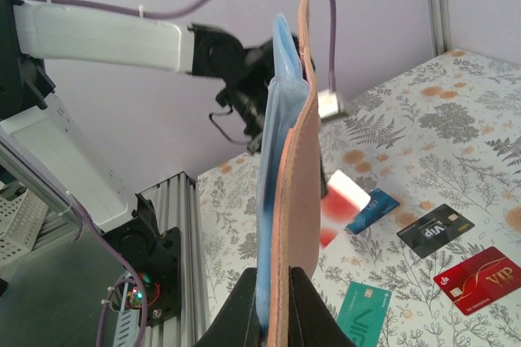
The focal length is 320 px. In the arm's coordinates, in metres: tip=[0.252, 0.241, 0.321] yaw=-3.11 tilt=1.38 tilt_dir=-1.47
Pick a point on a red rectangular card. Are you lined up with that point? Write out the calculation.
Red rectangular card: at (477, 282)
Where the gripper would land if it went straight down: below the picture
Error right in the picture ≈ 0.128 m
Error up in the picture ≈ 0.164 m
Picture right, in the arm's axes = (cos(yaw), sin(yaw)) = (cos(-3.11), sin(-3.11)) = (-1.000, -0.032)
Picture up, in the arm's axes = (-sin(yaw), cos(yaw)) = (0.032, -1.000)
Move = error right * picture right + error up * picture up = 0.128 * (-1.000, -0.032) + 0.164 * (0.032, -1.000) = (-0.123, -0.168) m
Target = tip + move = (0.252, 0.241) + (-0.123, -0.168) = (0.129, 0.073) m
Distance to move = sqrt((-0.123)^2 + (-0.168)^2) = 0.208 m
Lined up (within 0.02 m)? 0.208 >= 0.02, so no
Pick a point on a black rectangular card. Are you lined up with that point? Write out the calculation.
Black rectangular card: at (437, 228)
Where the gripper would land if it went straight down: below the picture
Error right in the picture ≈ 0.117 m
Error up in the picture ≈ 0.250 m
Picture right, in the arm's axes = (cos(yaw), sin(yaw)) = (cos(-3.11), sin(-3.11)) = (-1.000, -0.032)
Picture up, in the arm's axes = (-sin(yaw), cos(yaw)) = (0.032, -1.000)
Move = error right * picture right + error up * picture up = 0.117 * (-1.000, -0.032) + 0.250 * (0.032, -1.000) = (-0.109, -0.254) m
Target = tip + move = (0.252, 0.241) + (-0.109, -0.254) = (0.143, -0.013) m
Distance to move = sqrt((-0.109)^2 + (-0.254)^2) = 0.276 m
Lined up (within 0.02 m)? 0.276 >= 0.02, so no
